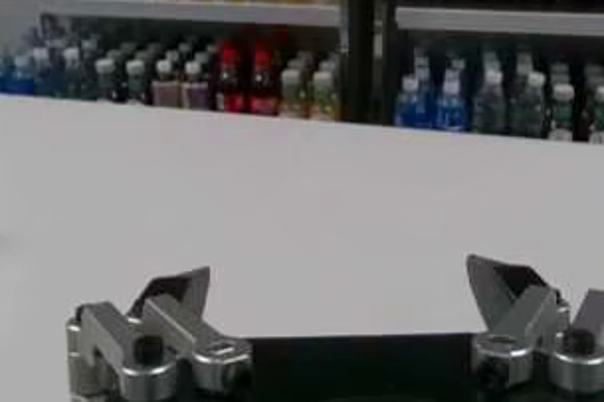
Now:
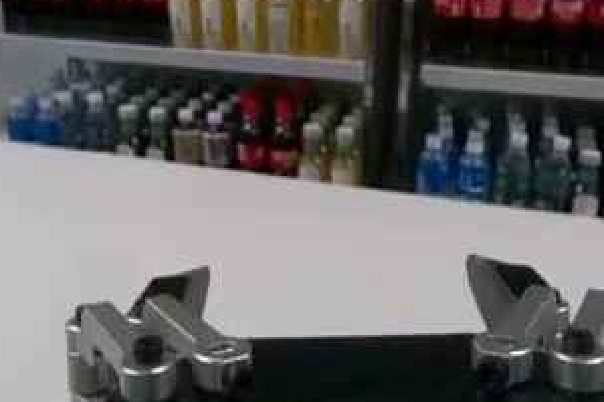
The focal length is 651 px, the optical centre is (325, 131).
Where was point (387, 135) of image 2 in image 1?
[364, 80]
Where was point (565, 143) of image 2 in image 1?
[539, 80]
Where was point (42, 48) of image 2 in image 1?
[13, 5]
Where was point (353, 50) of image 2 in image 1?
out of view
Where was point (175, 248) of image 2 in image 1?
[157, 187]
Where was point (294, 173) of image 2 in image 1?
[274, 114]
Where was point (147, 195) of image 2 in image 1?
[127, 139]
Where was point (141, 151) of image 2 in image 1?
[121, 105]
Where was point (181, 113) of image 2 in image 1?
[159, 65]
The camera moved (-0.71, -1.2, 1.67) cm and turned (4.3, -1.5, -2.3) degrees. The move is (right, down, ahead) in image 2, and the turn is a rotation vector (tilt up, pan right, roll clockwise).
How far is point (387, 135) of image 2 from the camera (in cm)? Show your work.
Match in image 1: (364, 80)
Lens distortion: small
Without the rotation = (364, 80) rotated by (-4.3, 1.5, 2.3) degrees = (382, 131)
Disparity in x = 382 - 387 = -5 px, too small to triangulate
Estimated depth ≈ 124.7 cm
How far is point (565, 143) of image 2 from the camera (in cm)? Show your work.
Match in image 1: (539, 80)
Lens distortion: small
Without the rotation = (539, 80) rotated by (-4.3, 1.5, 2.3) degrees = (558, 138)
Disparity in x = 558 - 565 = -7 px, too small to triangulate
Estimated depth ≈ 123.8 cm
